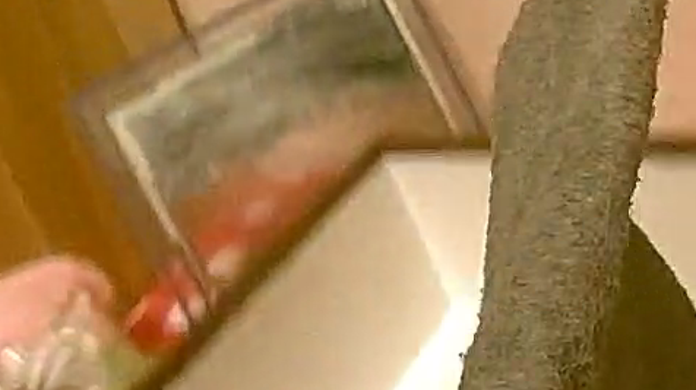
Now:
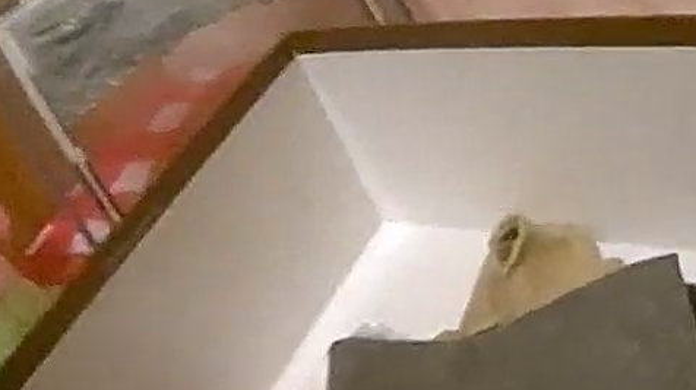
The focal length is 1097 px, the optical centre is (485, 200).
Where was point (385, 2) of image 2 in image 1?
[460, 114]
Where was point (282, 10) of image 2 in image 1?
[371, 119]
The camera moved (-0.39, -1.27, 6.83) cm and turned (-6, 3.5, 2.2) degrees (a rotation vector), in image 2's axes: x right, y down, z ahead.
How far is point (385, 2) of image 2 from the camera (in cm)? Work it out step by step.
Same point in image 1: (460, 114)
Lens distortion: small
With the camera's turn undone = (460, 114) rotated by (6, -3.5, -2.2) degrees = (386, -1)
Shift in y = -1 - 2 = -3 px, too small to triangulate
Estimated depth: about 60.1 cm
